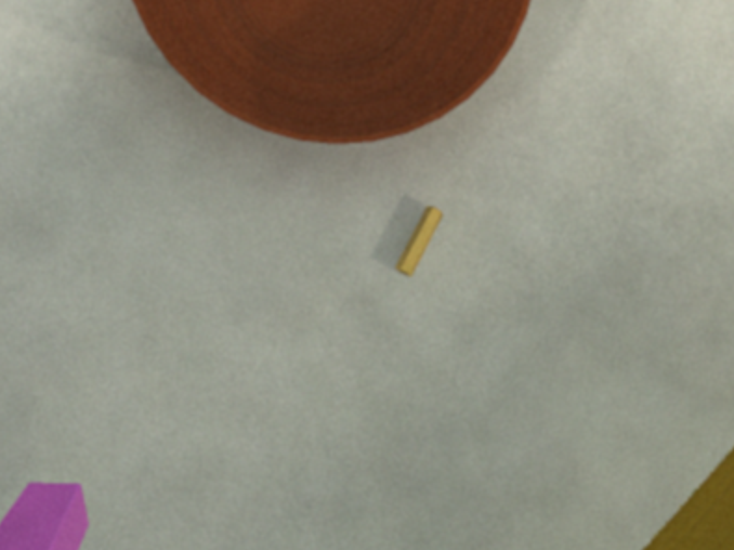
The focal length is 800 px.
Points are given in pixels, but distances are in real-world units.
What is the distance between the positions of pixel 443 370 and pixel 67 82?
23.0 centimetres

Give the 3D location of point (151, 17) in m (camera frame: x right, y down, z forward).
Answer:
(-0.094, -0.112, 0.344)

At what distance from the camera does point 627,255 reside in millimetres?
416

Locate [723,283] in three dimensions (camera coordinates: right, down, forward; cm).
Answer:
(18.6, 0.4, 42.4)

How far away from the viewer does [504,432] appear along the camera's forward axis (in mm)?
402

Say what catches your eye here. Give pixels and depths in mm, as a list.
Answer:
- bowl (331, 8): 394 mm

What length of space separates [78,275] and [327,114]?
0.141m

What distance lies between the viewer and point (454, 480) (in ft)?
1.304

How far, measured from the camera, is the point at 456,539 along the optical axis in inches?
15.61

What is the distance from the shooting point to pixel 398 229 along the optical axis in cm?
39.8

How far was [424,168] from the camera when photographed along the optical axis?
0.402m

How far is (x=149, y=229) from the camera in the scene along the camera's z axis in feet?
1.246

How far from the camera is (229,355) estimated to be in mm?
383
